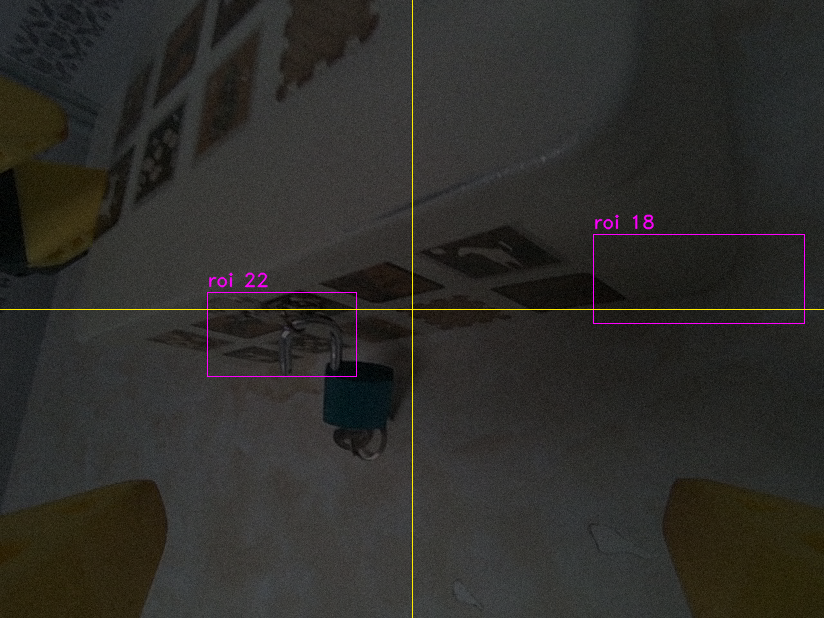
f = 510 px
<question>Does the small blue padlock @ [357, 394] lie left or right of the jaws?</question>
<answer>left</answer>
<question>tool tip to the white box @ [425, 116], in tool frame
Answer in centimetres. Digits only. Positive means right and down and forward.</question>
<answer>(0.2, -6.4, 3.4)</answer>
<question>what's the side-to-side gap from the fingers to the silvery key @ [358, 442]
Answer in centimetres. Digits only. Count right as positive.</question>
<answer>-2.1</answer>
